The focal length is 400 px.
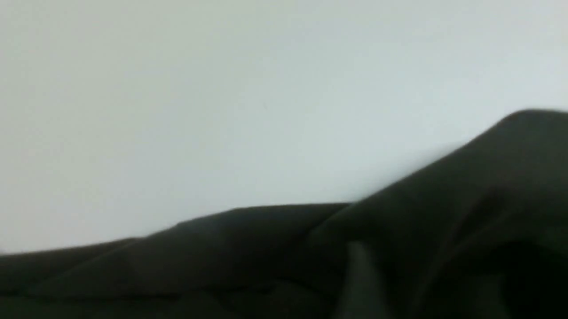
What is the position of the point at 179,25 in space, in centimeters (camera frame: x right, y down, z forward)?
(-4.9, -6.2, 17.7)

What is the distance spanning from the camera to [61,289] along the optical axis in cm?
17.5

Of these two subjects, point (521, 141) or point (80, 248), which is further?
point (80, 248)

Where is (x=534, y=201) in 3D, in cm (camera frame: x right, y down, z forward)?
(9.0, 1.3, 15.0)

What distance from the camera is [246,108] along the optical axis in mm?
172

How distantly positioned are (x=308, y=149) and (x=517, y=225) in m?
0.085

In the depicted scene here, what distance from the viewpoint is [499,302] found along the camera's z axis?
15.3 cm

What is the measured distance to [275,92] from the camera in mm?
170

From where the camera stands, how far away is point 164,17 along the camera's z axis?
17.8 cm

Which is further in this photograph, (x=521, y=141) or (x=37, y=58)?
(x=37, y=58)

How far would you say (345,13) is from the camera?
166 millimetres

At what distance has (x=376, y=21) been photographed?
16.4 cm

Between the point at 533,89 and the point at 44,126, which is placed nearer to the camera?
the point at 533,89

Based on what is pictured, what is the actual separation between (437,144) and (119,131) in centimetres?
13.7

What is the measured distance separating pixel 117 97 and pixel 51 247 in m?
0.076

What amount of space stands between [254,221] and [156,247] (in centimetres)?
4.4

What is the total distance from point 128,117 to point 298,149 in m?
0.078

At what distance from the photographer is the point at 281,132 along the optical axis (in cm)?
17.0

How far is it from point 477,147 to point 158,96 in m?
0.135

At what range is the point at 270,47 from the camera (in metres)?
0.171

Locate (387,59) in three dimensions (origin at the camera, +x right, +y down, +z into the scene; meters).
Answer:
(0.038, -0.044, 0.164)
